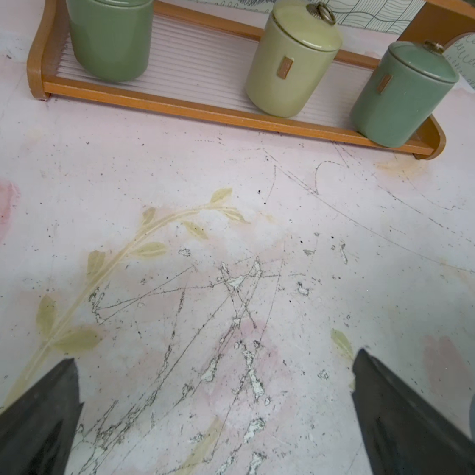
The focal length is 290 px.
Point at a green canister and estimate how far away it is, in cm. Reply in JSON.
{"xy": [412, 79], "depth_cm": 29.7}
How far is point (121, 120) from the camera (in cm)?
29.3
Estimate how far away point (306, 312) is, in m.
0.250
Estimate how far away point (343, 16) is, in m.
0.582
